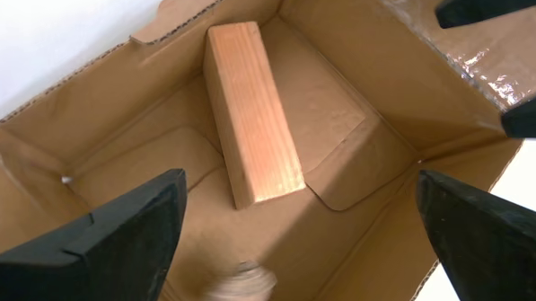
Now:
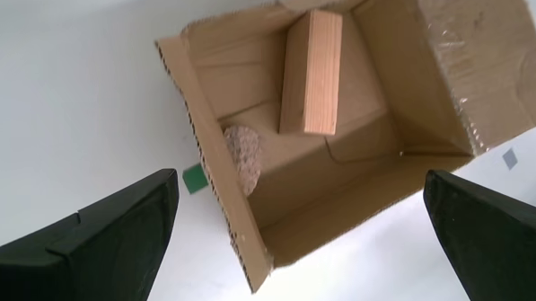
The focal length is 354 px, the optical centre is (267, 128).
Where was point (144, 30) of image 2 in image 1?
hidden
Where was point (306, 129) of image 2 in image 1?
[258, 198]
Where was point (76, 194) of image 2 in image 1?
out of view
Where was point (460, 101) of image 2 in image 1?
[466, 66]
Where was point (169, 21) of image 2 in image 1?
hidden
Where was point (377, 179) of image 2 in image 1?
[401, 216]
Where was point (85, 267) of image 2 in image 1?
on the gripper
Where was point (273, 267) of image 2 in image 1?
out of view
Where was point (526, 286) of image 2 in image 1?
on the gripper
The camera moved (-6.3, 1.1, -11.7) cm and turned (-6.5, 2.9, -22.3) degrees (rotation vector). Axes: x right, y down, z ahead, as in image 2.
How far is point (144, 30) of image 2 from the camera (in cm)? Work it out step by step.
Match in image 1: hidden, so can't triangulate
Depth: about 35.9 cm
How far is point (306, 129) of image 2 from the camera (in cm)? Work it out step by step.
Match in image 1: (258, 198)
Lens distortion: small
Without the rotation = (258, 198) rotated by (6.5, -2.9, 22.3) degrees = (223, 146)
Parallax in x = 223 - 306 = -83 px
Pixels from centre = 223 - 267 = -44 px
Depth = (focal length * move right - pixels from centre * move ahead) / parallax = (354 * (-6.3) - (-44) * (-11.7)) / (-83) = (-2230.2 - 514.8) / (-83) = -2745 / (-83) = 33.1 cm
